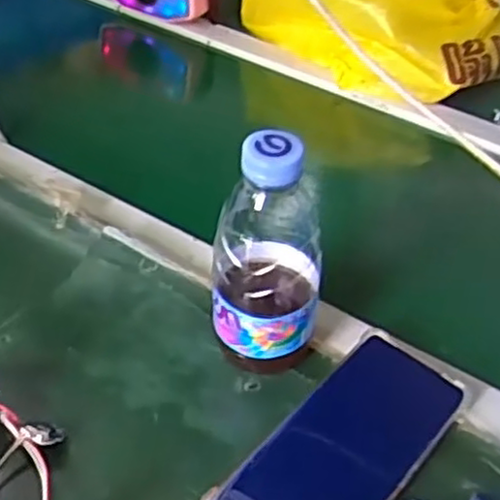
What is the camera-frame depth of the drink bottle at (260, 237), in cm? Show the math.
Edges: (276, 128), (259, 372)
True size parallel to the image plane ≈ 14.5 cm
Size in pixels = √((276 - 259)² + (372 - 128)²) = 245 px
Focal length ≈ 700 px
Depth = focal length · true size / size in pixels = 700 · 14.5 / 245 = 41.4 cm
